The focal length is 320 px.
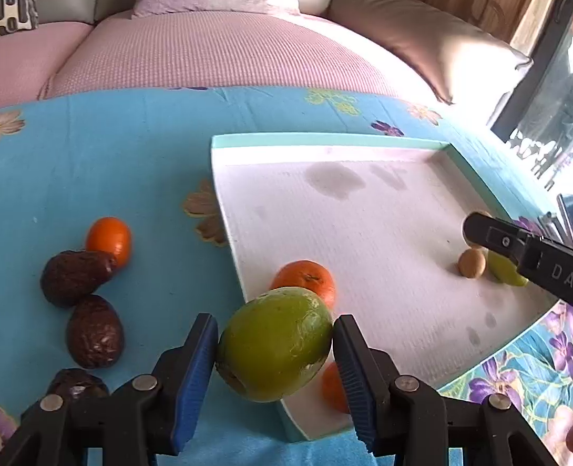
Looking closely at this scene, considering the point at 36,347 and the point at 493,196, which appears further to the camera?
the point at 493,196

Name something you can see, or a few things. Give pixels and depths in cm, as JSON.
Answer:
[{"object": "large green fruit", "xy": [274, 350], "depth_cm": 10.2}, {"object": "blue flowered cloth", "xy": [3, 182], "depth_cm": 21.0}]

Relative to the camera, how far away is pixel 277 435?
0.154m

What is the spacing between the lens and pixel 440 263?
26.3cm

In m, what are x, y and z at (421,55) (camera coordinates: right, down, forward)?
(0.315, -0.406, 0.614)

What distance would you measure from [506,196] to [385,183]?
0.212 meters

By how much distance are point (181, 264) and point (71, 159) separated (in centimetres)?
16.1

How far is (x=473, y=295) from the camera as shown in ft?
0.817

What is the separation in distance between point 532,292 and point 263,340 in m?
0.317

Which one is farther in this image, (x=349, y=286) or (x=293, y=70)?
(x=293, y=70)

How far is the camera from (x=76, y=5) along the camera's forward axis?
584mm

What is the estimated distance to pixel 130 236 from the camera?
19.5cm

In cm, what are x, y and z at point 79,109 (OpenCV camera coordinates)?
(-23.4, -14.2, 29.3)

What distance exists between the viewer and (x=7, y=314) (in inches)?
5.86

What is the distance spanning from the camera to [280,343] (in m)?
0.103

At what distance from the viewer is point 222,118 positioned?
32.9 centimetres

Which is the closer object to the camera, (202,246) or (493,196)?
(202,246)
